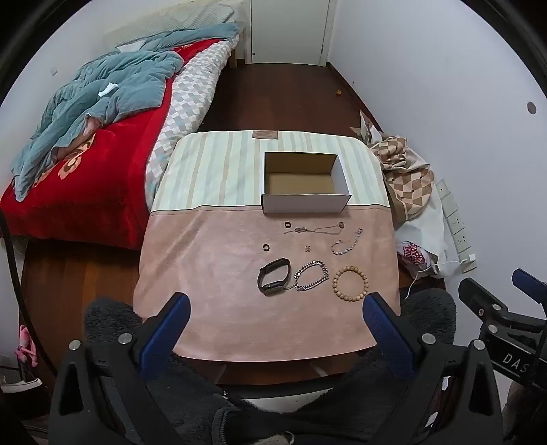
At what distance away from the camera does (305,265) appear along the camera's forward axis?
408 mm

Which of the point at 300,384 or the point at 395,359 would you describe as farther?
the point at 300,384

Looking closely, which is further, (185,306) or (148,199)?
(148,199)

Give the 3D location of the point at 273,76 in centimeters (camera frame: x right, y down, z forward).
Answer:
(-2.0, -155.0, 165.9)

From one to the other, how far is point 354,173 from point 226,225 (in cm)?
36.0

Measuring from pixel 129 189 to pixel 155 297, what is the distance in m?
0.297

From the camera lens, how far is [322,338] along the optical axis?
1.141 ft

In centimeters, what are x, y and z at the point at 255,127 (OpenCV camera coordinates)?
(-13.3, -69.4, 126.1)

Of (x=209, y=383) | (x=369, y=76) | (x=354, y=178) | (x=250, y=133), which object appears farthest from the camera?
(x=369, y=76)

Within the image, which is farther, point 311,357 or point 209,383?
point 311,357

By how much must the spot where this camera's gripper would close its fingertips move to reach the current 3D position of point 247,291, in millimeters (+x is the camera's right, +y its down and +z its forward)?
(-52, 77, 252)

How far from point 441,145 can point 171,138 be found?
113.5cm

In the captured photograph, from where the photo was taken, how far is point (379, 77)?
41.45 inches

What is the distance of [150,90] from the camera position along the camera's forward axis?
0.549 m

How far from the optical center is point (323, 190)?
48.7 centimetres

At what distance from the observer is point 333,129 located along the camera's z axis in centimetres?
130.0

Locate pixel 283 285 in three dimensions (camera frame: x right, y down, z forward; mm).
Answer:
(15, 102, 390)

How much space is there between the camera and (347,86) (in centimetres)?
155.3

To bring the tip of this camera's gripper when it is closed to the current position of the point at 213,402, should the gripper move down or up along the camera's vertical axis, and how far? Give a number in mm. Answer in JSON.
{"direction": "down", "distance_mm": 224}

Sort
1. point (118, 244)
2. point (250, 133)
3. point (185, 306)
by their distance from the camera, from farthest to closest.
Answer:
point (118, 244)
point (250, 133)
point (185, 306)

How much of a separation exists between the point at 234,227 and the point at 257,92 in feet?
5.129

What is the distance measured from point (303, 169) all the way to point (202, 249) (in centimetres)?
30.1

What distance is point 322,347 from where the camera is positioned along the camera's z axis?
34.0 centimetres

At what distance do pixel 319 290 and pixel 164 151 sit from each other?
1.773ft

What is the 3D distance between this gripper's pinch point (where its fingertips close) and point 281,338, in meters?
0.268

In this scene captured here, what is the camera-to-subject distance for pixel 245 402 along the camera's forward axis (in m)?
0.304

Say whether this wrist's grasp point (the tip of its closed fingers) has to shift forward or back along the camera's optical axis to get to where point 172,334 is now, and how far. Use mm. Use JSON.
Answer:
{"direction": "back", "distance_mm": 47}
